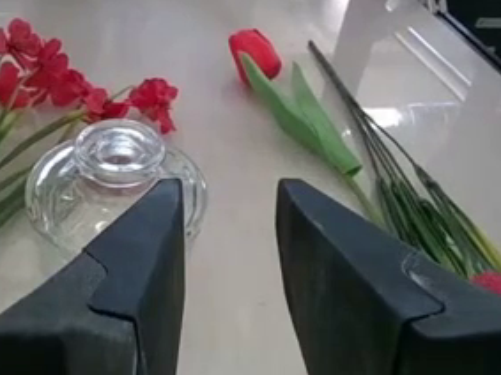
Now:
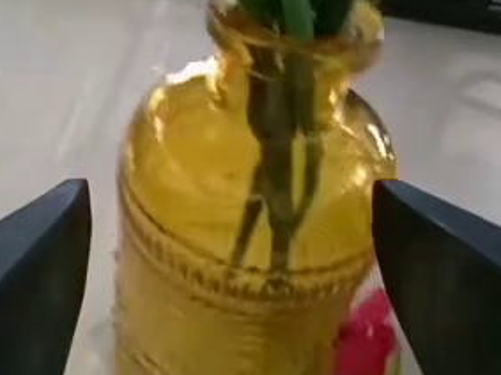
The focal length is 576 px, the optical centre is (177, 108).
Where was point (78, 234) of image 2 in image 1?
on the gripper
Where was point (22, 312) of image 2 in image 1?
on the gripper
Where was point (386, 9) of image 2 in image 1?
out of view
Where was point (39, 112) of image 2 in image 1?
out of view
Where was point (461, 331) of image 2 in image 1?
on the gripper
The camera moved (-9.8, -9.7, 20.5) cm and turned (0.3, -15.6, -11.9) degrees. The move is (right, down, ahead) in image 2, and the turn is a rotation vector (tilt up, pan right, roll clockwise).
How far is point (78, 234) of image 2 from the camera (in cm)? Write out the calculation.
Match in image 1: it moves with the camera, so can't triangulate
Depth by eye ≈ 9.7 cm
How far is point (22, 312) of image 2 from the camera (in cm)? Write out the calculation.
Match in image 1: it moves with the camera, so can't triangulate
Depth by eye ≈ 7.4 cm
